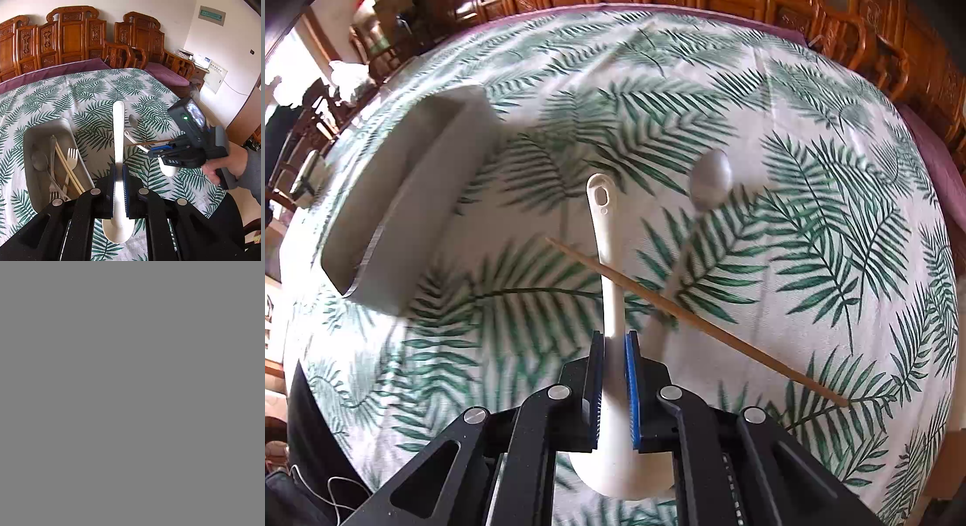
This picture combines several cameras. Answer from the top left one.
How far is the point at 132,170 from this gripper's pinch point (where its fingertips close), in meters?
0.16

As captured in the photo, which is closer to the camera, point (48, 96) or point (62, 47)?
point (48, 96)

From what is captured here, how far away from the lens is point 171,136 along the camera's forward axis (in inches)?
15.23

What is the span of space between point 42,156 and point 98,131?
0.549ft

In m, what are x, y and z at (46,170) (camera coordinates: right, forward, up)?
(-0.187, 0.220, -0.088)

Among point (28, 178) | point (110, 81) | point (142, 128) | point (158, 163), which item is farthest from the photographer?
point (110, 81)

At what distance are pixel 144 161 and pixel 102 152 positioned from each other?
10.5cm

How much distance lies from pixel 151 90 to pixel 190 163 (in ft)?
1.55

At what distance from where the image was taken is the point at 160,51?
1383 mm

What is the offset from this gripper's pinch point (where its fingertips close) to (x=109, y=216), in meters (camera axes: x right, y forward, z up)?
(0.000, -0.066, -0.012)

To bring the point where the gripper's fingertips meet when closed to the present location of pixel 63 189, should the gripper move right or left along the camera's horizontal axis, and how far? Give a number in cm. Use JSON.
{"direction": "left", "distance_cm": 12.3}

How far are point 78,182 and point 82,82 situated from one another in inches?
17.77

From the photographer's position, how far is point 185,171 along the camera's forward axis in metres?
0.30

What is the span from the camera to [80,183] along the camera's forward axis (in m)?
0.21

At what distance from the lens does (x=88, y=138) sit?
1.017ft

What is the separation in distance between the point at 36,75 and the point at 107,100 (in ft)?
2.67

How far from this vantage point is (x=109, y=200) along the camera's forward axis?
72 millimetres

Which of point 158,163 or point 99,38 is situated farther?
point 99,38

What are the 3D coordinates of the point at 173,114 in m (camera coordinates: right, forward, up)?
(0.062, 0.170, 0.023)

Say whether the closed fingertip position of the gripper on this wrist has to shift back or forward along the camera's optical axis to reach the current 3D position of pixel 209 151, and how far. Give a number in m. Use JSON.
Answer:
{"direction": "forward", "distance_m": 0.026}

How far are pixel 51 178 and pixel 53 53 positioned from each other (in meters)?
1.19

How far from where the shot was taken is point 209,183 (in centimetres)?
28.9

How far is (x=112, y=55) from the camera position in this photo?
0.94 m

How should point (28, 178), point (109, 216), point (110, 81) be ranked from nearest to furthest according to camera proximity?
point (109, 216) → point (28, 178) → point (110, 81)

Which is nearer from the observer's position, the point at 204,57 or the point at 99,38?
the point at 99,38

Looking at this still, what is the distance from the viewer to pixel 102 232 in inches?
6.65

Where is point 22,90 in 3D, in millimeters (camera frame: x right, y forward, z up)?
(-511, 402, 209)
